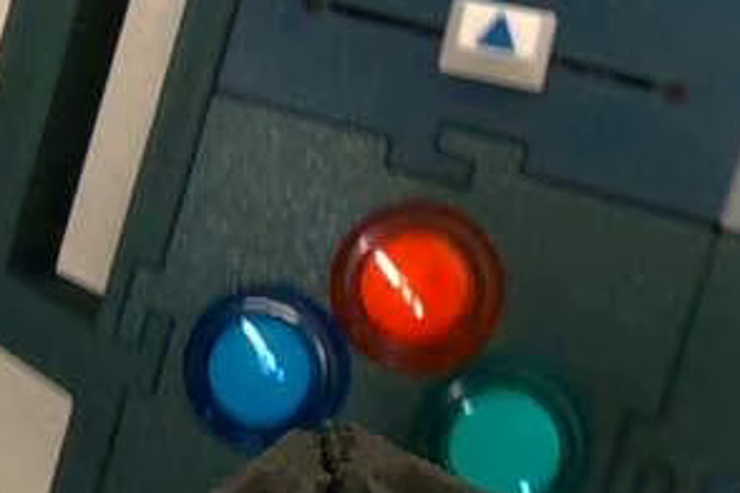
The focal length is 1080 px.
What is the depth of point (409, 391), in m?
0.208
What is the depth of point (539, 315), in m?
0.203
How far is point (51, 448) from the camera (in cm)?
31.3
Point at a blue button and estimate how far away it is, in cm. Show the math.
Position in the image: (263, 363)
Opposite edges: (215, 340), (305, 400)
Size in the image = sqrt((305 - 215)^2 + (400 - 340)^2) = 108 px
Real size ≈ 2.1 cm
Depth = focal length * real size / size in the image = 1080 * 2.1 / 108 = 21.0 cm
